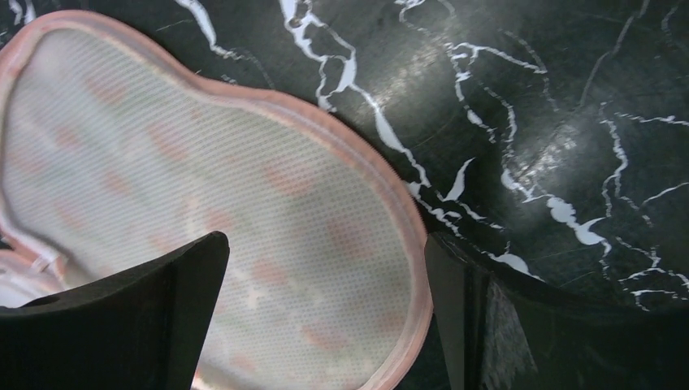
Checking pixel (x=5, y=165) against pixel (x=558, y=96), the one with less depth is pixel (x=558, y=96).
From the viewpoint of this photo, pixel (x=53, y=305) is 6.9 cm away.
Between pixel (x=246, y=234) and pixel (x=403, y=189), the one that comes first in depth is pixel (x=403, y=189).
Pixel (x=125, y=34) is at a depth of 18.6 cm.
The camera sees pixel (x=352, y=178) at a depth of 17.5 cm.
